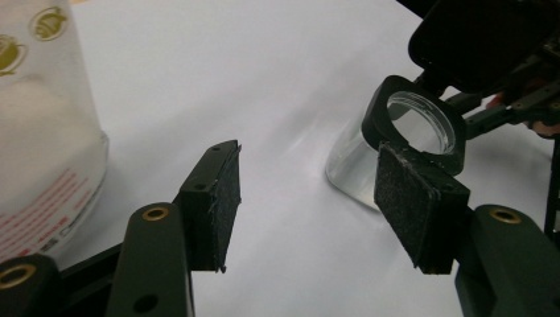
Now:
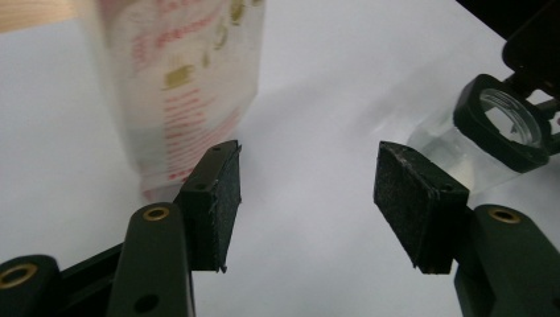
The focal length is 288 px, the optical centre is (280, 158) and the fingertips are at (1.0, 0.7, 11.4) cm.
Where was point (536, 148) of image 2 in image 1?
[450, 155]
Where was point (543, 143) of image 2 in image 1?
[457, 148]
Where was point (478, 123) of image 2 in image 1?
[384, 136]
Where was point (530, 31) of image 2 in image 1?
[430, 24]
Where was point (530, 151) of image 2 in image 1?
[443, 160]
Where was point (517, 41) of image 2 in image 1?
[420, 37]
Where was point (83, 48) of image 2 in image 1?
out of view
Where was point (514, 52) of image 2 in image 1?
[420, 48]
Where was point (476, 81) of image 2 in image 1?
[383, 85]
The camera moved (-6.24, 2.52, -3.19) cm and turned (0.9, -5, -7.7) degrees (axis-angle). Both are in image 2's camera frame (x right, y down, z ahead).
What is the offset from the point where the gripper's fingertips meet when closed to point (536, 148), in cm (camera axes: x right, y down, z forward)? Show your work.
Same point in image 1: (450, 155)
Lens distortion: small
Without the rotation = (450, 155) rotated by (-0.9, 5, 7.7) degrees = (484, 185)
Disparity in x = 484 − 536 = -52 px
Pixels from centre = 484 − 280 = 204 px
Depth = (focal length × move right − pixels from centre × move ahead) / disparity = (288 × (-6.24) − 204 × (-3.19)) / (-52) = (-1797.12 − (-650.76)) / (-52) = -1146.36 / (-52) = 22.0 cm
Right of the camera ≈ 19.9 cm
Down from the camera ≈ -0.8 cm
From the fingertips = (right, down, depth) − fingertips = (19.9, -0.8, 22.0) − (1.0, 0.7, 11.4) = (18.9, -1.5, 10.6) cm
Between the fingers? no
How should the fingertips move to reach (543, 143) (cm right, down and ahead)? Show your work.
Same point in image 1: (457, 148)
Lens distortion: small
Without the rotation = (457, 148) rotated by (-0.9, 5, 7.7) degrees = (493, 179)
Disparity in x = 493 − 543 = -50 px
Pixels from centre = 493 − 280 = 213 px
Depth = (focal length × move right − pixels from centre × move ahead) / disparity = (288 × (-6.24) − 213 × (-3.19)) / (-50) = (-1797.12 − (-679.47)) / (-50) = -1117.65 / (-50) = 22.4 cm
Right of the camera ≈ 20.7 cm
Down from the camera ≈ -1.2 cm
From the fingertips = (right, down, depth) − fingertips = (20.7, -1.2, 22.4) − (1.0, 0.7, 11.4) = (19.7, -1.9, 11.0) cm
Between the fingers? no
